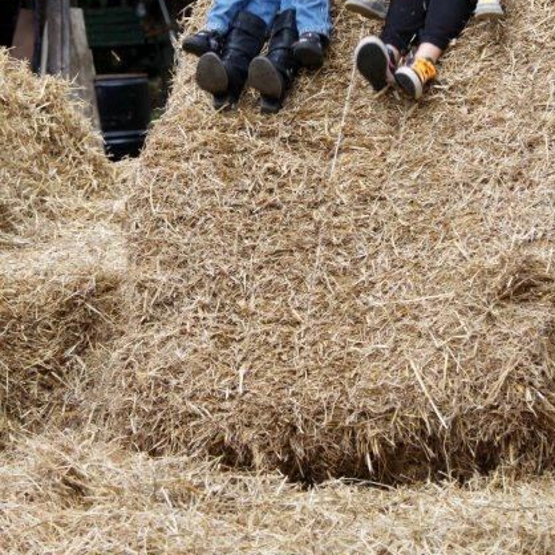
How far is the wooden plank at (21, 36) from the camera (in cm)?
2146.9
